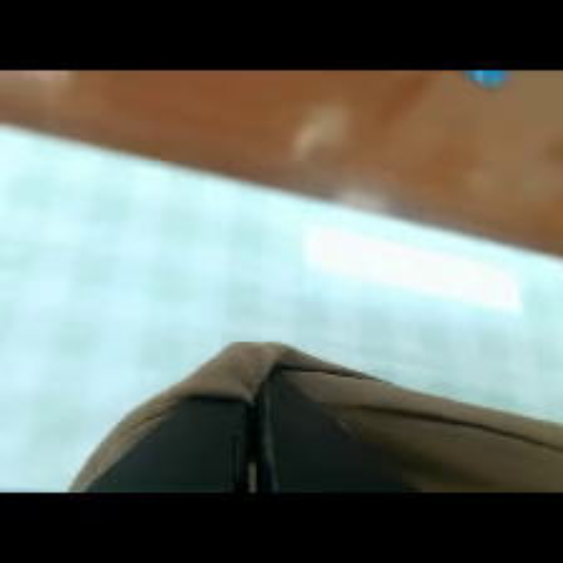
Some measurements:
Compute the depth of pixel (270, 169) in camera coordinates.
~71.1 cm.
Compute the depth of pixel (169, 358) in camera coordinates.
~56.8 cm.
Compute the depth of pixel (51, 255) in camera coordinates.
~57.9 cm.
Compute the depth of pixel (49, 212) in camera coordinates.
~59.9 cm.
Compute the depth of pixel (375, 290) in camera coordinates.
~68.5 cm.
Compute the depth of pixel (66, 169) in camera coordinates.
~62.7 cm.
